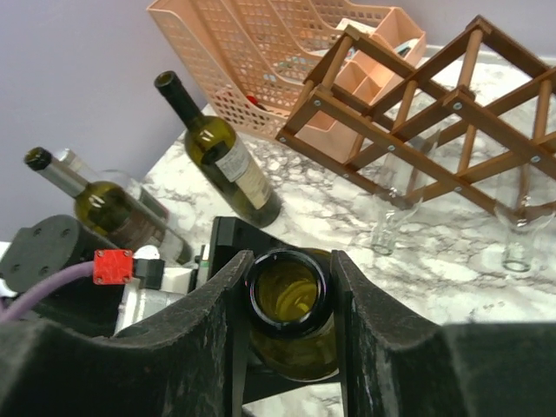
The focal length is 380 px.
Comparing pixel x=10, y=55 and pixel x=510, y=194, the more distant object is pixel x=10, y=55.
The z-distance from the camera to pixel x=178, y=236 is 25.5in.
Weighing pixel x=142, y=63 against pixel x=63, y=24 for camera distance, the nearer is pixel x=63, y=24.
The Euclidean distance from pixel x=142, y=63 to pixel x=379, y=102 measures 21.2in.
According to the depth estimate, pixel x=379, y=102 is 21.6in from the camera.
